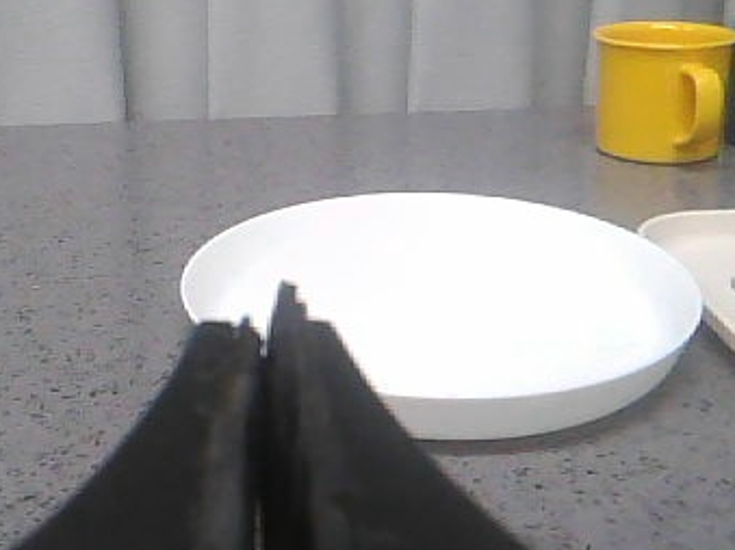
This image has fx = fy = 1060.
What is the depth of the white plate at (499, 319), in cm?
36.4
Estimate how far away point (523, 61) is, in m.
0.72
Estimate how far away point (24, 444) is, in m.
0.33
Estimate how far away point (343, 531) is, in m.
0.08
